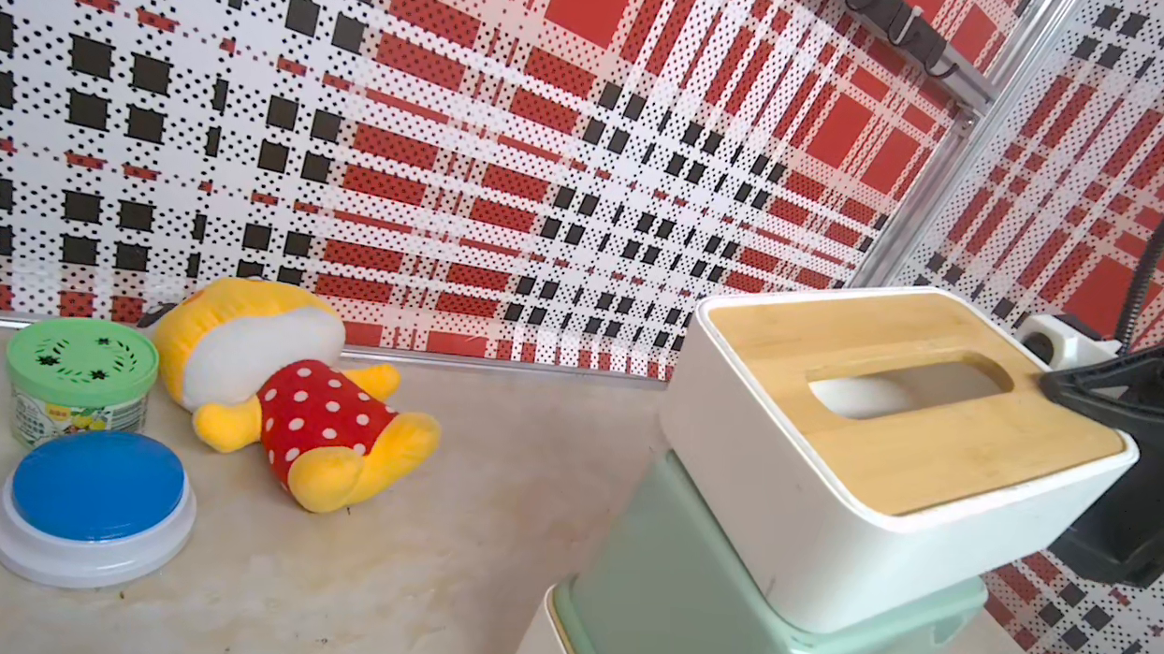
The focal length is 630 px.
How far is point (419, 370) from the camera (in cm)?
59.6
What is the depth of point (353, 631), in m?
0.369
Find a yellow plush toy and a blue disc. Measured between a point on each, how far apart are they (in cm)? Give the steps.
Yellow plush toy: pixel (251, 338), depth ≈ 41.5 cm
Blue disc: pixel (95, 486), depth ≈ 33.4 cm
Gap in the image plane ≈ 8.6 cm
Depth gap = 41.5 - 33.4 = 8.1 cm
Total distance = √(gap in the image plane² + depth gap²) = √(8.6² + 8.1²) = 11.8 cm
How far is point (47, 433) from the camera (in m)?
0.357
